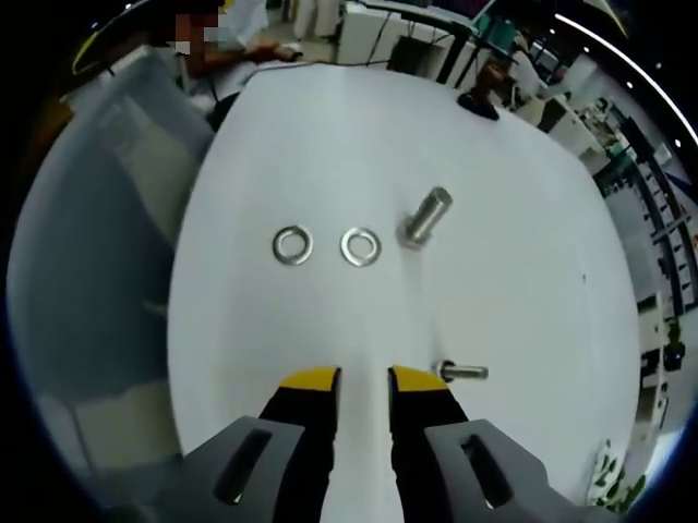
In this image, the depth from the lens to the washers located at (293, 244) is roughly 192 mm.
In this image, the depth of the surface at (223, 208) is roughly 193 mm.
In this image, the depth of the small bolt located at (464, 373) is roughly 133 mm.
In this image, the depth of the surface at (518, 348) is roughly 192 mm.
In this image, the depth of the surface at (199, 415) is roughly 127 mm.
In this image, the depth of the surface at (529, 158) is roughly 341 mm.
